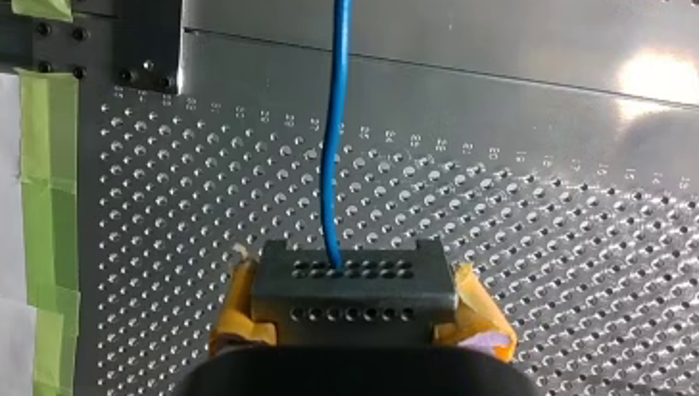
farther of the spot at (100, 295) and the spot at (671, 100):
The spot at (100, 295)
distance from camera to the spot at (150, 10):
438 mm
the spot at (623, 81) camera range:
417 mm
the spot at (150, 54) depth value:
448 mm
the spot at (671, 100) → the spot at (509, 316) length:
202 mm
